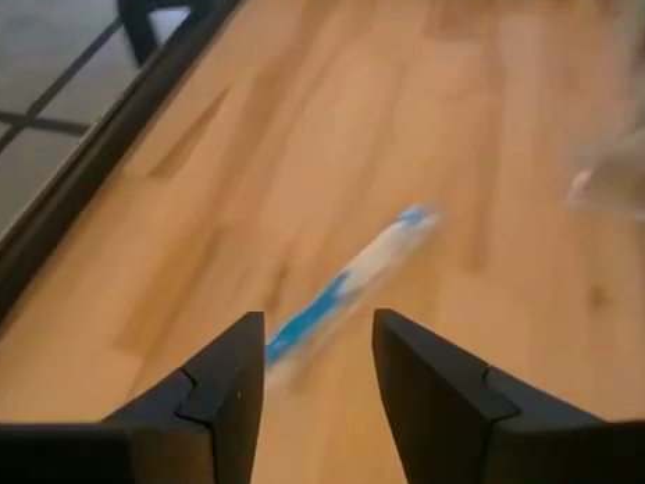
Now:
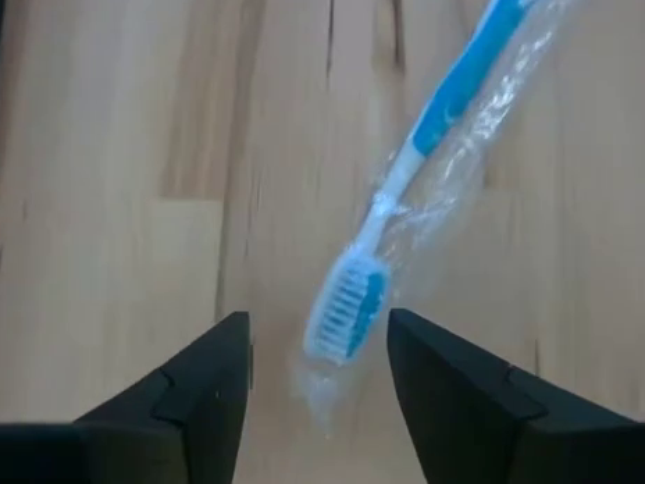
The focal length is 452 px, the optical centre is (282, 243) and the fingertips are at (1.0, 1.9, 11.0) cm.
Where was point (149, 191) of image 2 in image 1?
[105, 344]
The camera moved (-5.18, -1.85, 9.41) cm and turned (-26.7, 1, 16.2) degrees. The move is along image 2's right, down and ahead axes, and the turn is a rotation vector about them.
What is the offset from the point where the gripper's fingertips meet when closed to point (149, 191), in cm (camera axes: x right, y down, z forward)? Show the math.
Same point in image 1: (105, 344)
Lens distortion: small
With the camera's turn undone = (105, 344) rotated by (26.7, -1, -16.2) degrees = (104, 179)
Disparity in x = 104 - 149 = -45 px
Pixels from centre = 104 - 282 = -178 px
Depth = (focal length * move right - pixels from centre * move ahead) / disparity = (452 * (-5.18) - (-178) * 9.41) / (-45) = (-2341.36 - (-1674.98)) / (-45) = -666.38 / (-45) = 14.8 cm
Right of the camera = (x - centre x) * depth / focal length = (149 - 282) * 14.8 / 452 = -4.4 cm
Down from the camera = (y - centre y) * depth / focal length = (191 - 243) * 14.8 / 452 = -1.7 cm
Offset = (right, down, depth) - fingertips = (-4.4, -1.7, 14.8) - (1.0, 1.9, 11.0) = (-5.4, -3.6, 3.8) cm
Is that point where the fingertips would close? no
